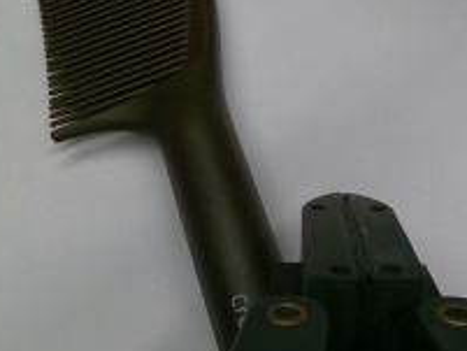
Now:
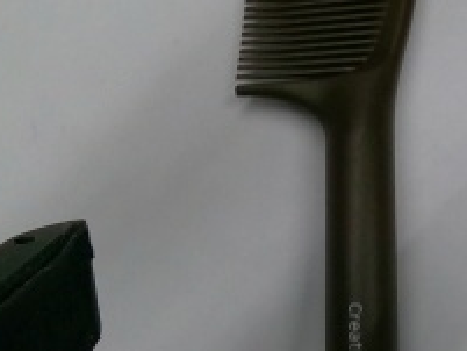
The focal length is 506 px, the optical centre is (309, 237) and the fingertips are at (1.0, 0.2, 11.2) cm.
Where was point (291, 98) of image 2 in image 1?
[114, 125]
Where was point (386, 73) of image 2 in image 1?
[206, 66]
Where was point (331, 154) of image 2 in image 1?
[171, 164]
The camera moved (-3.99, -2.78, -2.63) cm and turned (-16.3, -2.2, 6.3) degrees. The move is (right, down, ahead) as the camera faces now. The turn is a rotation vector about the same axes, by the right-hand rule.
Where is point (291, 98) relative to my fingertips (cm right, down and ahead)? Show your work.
Same point in image 1: (114, 125)
Lens distortion: small
Without the rotation = (114, 125) rotated by (16.3, 2.2, -6.3) degrees = (96, -13)
Shift in x = 96 - 291 = -195 px
Pixels from centre = 96 - 309 = -213 px
Depth = (focal length × move right - pixels from centre × move ahead) / shift = (506 × (-3.99) - (-213) × (-2.63)) / (-195) = (-2018.94 - 560.19) / (-195) = -2579.13 / (-195) = 13.2 cm
Right of the camera = (x - centre x) × depth / focal length = (291 - 309) × 13.2 / 506 = -0.5 cm
Down from the camera = (y - centre y) × depth / focal length = (98 - 237) × 13.2 / 506 = -3.6 cm
Offset = (right, down, depth) - fingertips = (-0.5, -3.6, 13.2) - (1.0, 0.2, 11.2) = (-1.5, -3.8, 2.0) cm
Would the fingertips close on that exact spot? no
